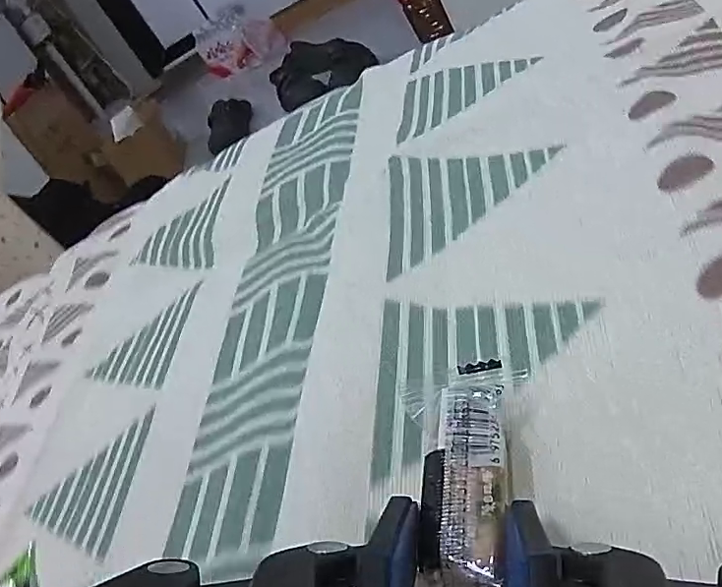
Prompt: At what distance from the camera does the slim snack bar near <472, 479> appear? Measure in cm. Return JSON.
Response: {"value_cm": 13.2}

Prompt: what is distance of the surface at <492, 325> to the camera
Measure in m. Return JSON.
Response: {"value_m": 0.204}

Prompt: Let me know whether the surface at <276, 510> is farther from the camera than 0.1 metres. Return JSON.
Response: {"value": true}

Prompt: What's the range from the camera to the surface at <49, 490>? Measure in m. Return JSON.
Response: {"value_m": 0.288}

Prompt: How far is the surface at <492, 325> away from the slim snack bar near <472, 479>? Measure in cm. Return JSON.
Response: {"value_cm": 7.8}

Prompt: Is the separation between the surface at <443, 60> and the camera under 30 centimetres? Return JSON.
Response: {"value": false}

